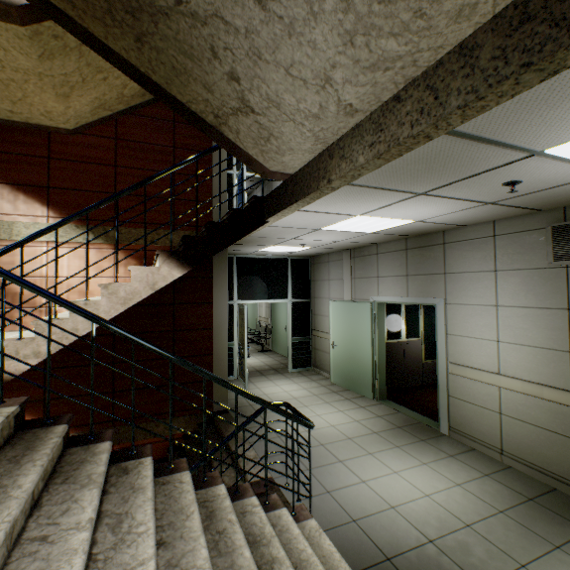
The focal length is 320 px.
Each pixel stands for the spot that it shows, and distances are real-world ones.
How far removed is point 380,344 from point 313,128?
5.45 m

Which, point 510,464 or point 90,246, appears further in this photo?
point 90,246

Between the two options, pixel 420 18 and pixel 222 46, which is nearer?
pixel 420 18

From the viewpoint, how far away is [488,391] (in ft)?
15.1

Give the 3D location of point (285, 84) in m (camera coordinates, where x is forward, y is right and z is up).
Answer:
(1.97, 0.01, 1.27)

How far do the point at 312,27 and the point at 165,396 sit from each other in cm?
596

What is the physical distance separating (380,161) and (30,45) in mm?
4050

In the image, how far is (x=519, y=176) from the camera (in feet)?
8.74

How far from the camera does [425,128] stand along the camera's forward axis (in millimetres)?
1634

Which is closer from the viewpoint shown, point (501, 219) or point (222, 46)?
point (222, 46)

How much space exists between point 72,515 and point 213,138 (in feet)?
9.57

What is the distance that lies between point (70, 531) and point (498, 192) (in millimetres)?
4058

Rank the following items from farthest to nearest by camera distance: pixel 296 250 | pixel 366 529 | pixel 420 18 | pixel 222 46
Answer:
1. pixel 296 250
2. pixel 366 529
3. pixel 222 46
4. pixel 420 18

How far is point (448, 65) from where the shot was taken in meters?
1.50

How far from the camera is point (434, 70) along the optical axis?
1.57m

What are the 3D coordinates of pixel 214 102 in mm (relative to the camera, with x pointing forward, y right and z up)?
(2459, -559, 1450)

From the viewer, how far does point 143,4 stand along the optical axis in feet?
6.28

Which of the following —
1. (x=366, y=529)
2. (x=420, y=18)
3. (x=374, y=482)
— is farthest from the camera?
(x=374, y=482)

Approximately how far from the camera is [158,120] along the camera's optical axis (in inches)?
231

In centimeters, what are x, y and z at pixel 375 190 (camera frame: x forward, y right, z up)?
(298, 85, 89)

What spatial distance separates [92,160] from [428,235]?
236 inches

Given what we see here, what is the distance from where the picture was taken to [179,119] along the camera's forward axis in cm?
603

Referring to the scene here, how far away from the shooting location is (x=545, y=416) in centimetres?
398
